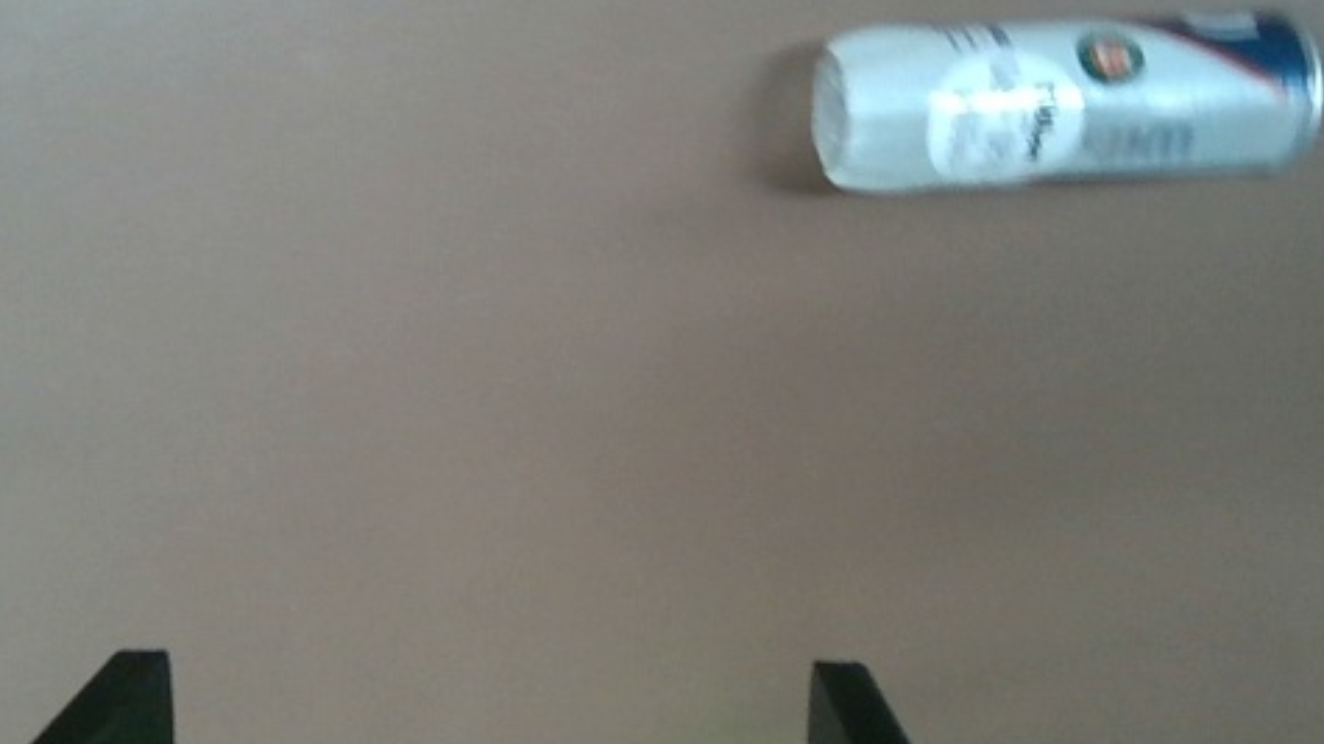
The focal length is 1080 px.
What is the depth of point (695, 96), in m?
0.54
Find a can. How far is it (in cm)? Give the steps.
Pixel: (921, 104)
Edge pixels: (814, 112), (1321, 91)
Size in pixels = √((1321 - 814)² + (112 - 91)²) = 507 px
Physical size ≈ 22.3 cm
Depth = focal length · physical size / size in pixels = 1080 · 22.3 / 507 = 47.5 cm
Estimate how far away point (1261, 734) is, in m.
0.68
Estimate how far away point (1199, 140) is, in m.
0.48
